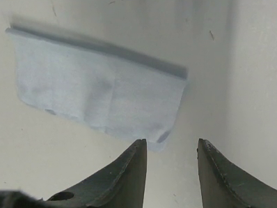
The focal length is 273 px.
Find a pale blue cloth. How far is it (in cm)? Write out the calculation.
Location: (94, 88)
Edges: (16, 63), (175, 116)
Size in the image = sqrt((175 - 16)^2 + (116 - 63)^2) = 168 px
Physical size: about 13.7 cm
Depth = focal length * physical size / size in the image = 273 * 13.7 / 168 = 22.3 cm
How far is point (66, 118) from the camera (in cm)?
23.3
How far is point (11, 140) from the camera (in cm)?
26.2
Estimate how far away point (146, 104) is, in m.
0.21
